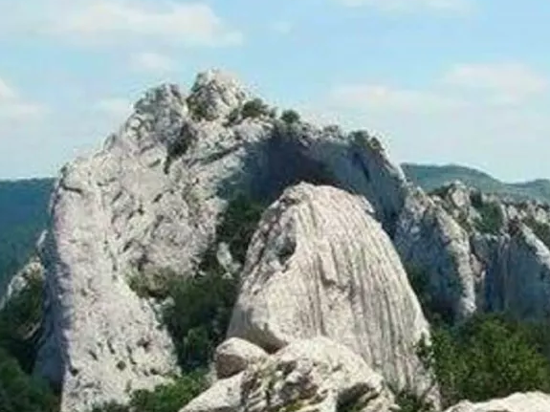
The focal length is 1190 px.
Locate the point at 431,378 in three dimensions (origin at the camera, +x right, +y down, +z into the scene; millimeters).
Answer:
(10212, 11308, 77191)

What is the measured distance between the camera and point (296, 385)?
150 feet

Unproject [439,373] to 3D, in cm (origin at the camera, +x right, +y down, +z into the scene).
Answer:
(925, 949, 6659)

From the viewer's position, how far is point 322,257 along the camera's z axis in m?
79.7

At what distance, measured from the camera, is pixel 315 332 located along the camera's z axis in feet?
246

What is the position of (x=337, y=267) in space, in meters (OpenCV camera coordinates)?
(4.14, 4.10, 79.94)

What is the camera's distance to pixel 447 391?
6476 centimetres

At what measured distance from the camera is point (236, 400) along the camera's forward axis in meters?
49.2

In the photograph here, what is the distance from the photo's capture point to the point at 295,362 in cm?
4724

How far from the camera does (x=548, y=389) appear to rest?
60989 millimetres

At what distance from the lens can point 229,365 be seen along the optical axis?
61843 mm

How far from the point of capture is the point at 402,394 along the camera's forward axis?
2173 inches

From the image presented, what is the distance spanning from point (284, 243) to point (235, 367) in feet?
66.8

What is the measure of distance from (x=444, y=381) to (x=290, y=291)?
43.4ft
